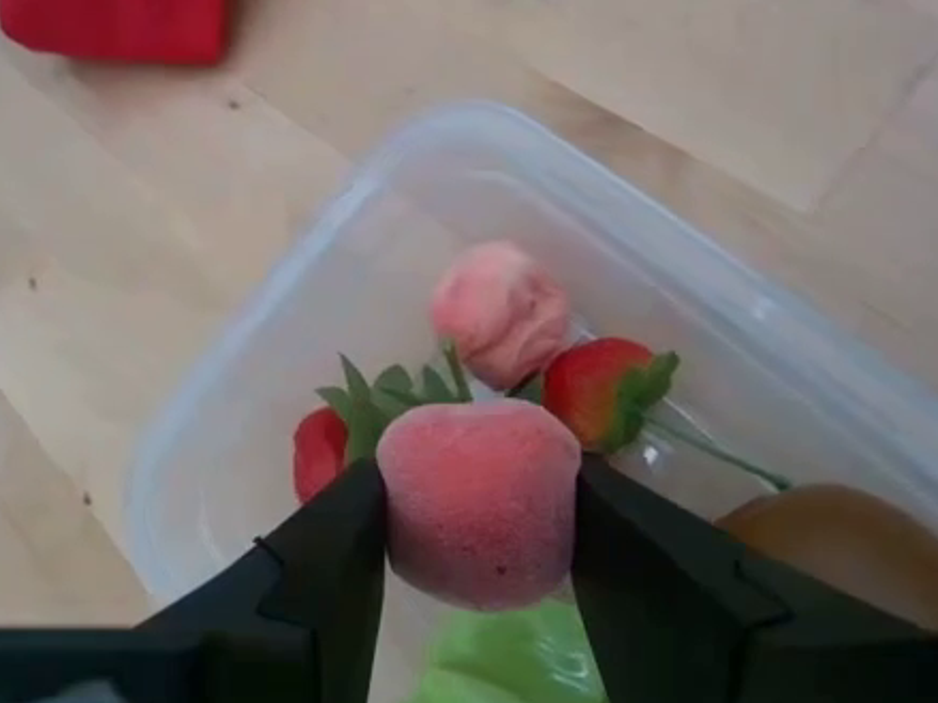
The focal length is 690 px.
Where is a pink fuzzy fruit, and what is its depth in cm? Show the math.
Location: (477, 458)
Opposite edges: (475, 404), (489, 611)
Size in pixels = sqrt((489 - 475)^2 + (611 - 404)^2) = 207 px
Real size ≈ 2.9 cm
Distance = focal length * real size / size in pixels = 690 * 2.9 / 207 = 9.7 cm
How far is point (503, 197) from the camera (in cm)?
18.2
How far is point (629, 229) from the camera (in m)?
0.167
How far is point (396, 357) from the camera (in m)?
0.188
